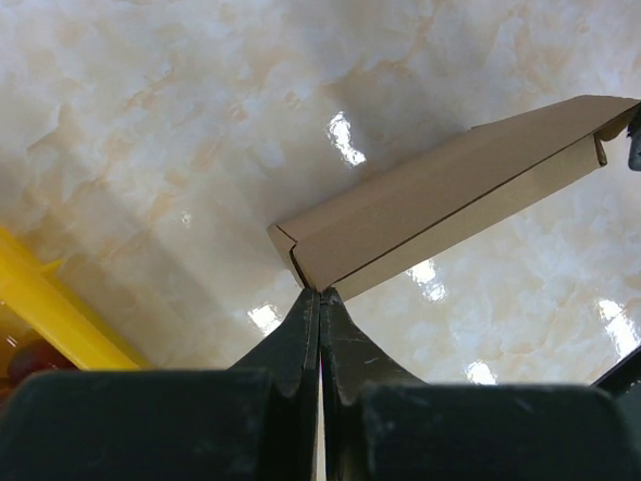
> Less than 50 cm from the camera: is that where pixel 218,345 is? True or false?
True.
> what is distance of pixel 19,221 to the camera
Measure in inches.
Approximately 8 in.
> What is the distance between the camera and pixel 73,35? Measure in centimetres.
Approximately 20 cm.
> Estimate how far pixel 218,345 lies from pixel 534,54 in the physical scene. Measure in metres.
Approximately 0.25 m.
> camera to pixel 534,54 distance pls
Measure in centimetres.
Approximately 26 cm.
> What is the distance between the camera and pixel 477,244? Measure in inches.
Approximately 10 in.
